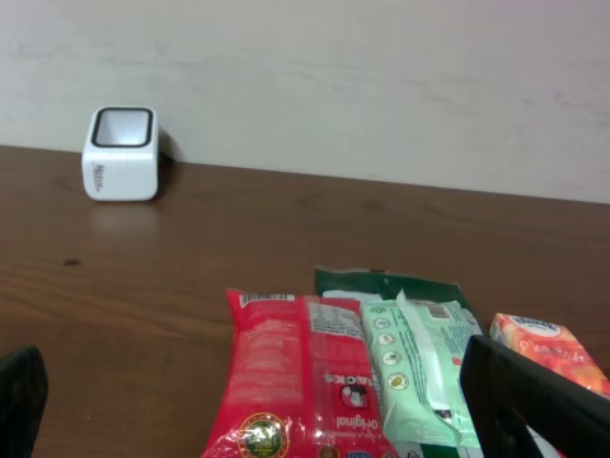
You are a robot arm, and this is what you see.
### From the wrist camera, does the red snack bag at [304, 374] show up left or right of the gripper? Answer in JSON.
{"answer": "right"}

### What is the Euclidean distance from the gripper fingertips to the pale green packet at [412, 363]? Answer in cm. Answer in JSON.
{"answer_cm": 21.4}

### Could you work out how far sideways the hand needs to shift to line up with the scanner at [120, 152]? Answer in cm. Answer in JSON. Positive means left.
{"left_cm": 15.1}

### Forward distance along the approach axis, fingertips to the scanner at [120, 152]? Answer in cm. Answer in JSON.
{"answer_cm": 40.2}

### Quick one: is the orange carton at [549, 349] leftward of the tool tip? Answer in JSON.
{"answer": false}

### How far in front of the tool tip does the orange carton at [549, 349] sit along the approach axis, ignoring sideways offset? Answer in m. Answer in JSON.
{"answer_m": 0.154}

